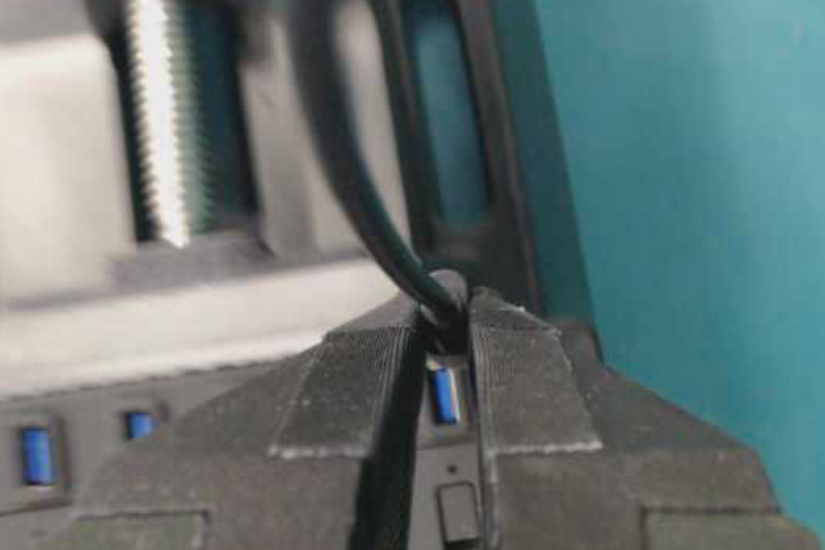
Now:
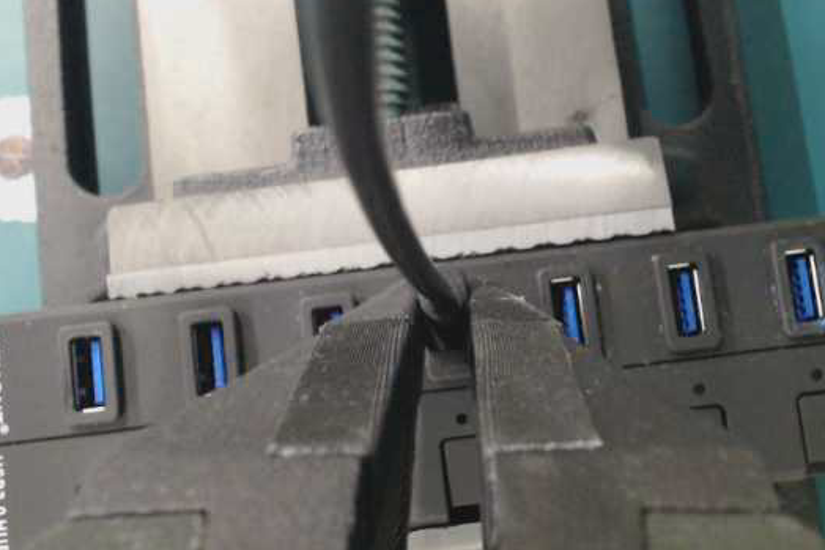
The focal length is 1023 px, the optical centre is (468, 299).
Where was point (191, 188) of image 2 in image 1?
[24, 305]
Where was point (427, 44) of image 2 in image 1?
[240, 166]
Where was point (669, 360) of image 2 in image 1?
[437, 440]
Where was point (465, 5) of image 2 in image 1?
[270, 131]
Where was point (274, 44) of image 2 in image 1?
[100, 173]
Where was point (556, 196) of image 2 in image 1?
[338, 304]
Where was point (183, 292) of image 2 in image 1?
[16, 400]
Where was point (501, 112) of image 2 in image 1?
[300, 225]
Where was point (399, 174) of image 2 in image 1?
[205, 290]
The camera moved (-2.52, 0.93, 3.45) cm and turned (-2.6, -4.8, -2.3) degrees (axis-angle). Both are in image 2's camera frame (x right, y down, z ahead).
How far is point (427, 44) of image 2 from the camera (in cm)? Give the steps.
In image 1: (240, 166)
Lens distortion: small
With the camera's turn undone = (240, 166) rotated by (2.6, 4.8, 2.3) degrees = (334, 113)
Parallax in x = 334 − 427 = -93 px
Pixels from centre = 334 − 468 = -134 px
Depth = (focal length × move right − pixels from centre × move ahead) ÷ parallax = (1023 × (-2.52) − (-134) × 3.45) ÷ (-93) = (-2577.96 − (-462.3)) ÷ (-93) = -2115.66 ÷ (-93) = 22.7 cm
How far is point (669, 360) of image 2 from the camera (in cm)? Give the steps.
In image 1: (437, 440)
Lens distortion: small
With the camera's turn undone = (437, 440) rotated by (2.6, 4.8, 2.3) degrees = (518, 393)
Parallax in x = 518 − 669 = -151 px
Pixels from centre = 518 − 468 = 50 px
Depth = (focal length × move right − pixels from centre × move ahead) ÷ parallax = (1023 × (-2.52) − 50 × 3.45) ÷ (-151) = (-2577.96 − 172.5) ÷ (-151) = -2750.46 ÷ (-151) = 18.2 cm
